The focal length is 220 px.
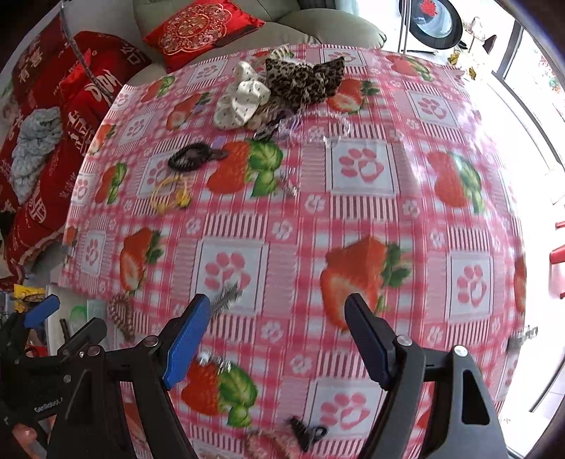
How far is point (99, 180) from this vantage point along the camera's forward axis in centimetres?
29.7

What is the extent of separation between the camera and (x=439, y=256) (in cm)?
16.6

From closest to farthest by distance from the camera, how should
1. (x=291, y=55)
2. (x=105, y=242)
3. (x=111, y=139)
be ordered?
(x=105, y=242)
(x=291, y=55)
(x=111, y=139)

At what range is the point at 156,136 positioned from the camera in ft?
0.935

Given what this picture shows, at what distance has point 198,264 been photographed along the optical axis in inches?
8.32

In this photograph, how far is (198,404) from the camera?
173mm

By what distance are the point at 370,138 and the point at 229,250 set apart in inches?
7.76

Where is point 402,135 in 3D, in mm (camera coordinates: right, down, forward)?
(148, -124, 203)

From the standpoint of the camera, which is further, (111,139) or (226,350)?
(111,139)

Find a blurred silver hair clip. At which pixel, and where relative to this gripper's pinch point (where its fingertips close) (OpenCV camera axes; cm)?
(226,297), offset (-4.9, 1.7, 6.8)

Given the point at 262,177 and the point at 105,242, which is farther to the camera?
the point at 105,242

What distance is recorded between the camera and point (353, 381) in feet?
0.510

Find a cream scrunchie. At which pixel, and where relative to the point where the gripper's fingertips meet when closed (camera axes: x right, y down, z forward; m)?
[240,101], offset (-0.044, -0.204, 0.090)

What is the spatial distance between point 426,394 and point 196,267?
272 mm

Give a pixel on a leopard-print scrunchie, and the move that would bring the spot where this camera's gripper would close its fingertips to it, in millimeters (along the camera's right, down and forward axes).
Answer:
[304,81], offset (33, -233, 85)

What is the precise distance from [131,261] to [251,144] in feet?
0.686

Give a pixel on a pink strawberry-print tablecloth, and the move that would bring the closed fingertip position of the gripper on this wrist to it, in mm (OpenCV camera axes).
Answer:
[353, 212], offset (71, -63, 65)

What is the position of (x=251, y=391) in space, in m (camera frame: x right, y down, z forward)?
(-0.024, 0.142, 0.170)

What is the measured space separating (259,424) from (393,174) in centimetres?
28.9

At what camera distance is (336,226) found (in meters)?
0.195

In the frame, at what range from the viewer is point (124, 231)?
0.247m
